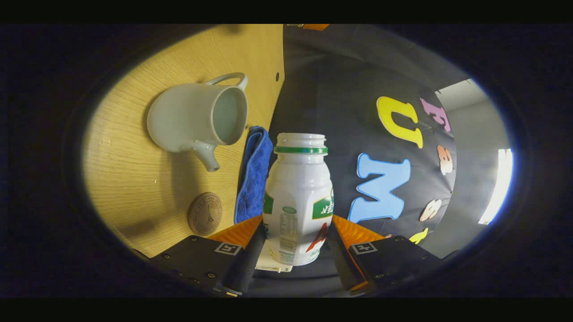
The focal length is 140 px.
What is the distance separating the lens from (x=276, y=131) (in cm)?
52.9

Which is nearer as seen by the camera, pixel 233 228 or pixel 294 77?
pixel 233 228

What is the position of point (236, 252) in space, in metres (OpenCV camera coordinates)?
(-0.031, 0.056, 0.064)

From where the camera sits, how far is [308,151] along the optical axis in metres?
0.091

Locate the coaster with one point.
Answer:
[205,213]

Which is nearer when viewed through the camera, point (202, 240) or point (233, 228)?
point (202, 240)

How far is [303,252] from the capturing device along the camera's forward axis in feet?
0.349

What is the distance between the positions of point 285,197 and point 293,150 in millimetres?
37

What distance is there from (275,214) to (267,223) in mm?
20

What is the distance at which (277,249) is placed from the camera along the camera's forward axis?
0.114 metres

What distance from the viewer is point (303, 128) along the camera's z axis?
0.513 meters

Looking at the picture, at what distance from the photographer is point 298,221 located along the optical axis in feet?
0.311

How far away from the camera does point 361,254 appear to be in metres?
0.057

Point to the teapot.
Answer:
(197,118)

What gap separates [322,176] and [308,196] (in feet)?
0.065

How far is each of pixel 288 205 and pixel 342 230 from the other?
0.188ft

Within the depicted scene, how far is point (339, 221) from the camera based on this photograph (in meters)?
0.120

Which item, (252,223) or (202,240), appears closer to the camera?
(202,240)

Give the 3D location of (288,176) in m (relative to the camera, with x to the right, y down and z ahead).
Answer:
(0.001, 0.004, 0.094)
